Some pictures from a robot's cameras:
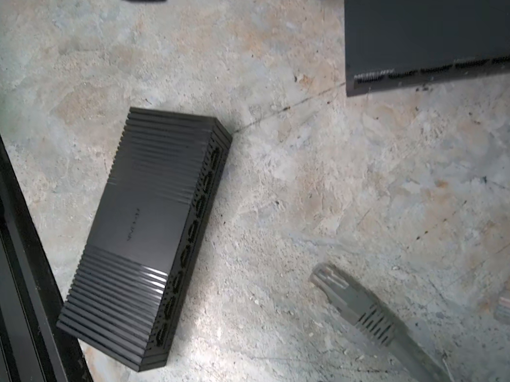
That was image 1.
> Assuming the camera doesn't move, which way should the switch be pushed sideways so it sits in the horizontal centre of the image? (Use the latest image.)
right
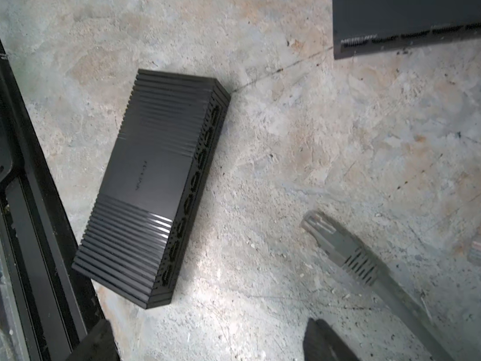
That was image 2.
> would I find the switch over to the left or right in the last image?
left
